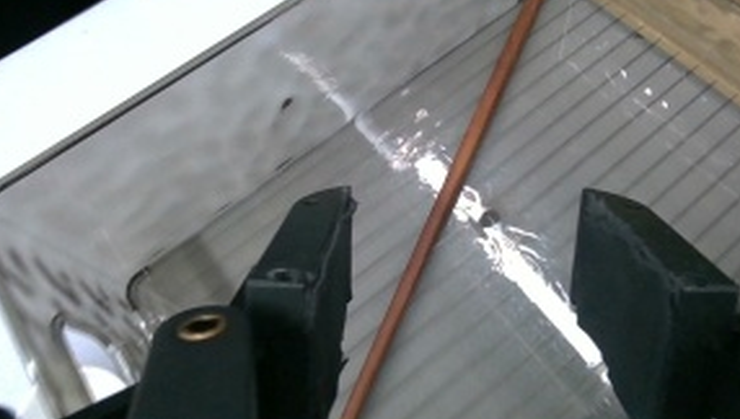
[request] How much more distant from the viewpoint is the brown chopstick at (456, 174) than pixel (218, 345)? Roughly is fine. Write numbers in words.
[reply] Sixteen centimetres
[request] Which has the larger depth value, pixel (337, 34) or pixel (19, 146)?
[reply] Pixel (19, 146)
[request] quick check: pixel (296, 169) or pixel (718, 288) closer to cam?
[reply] Pixel (718, 288)
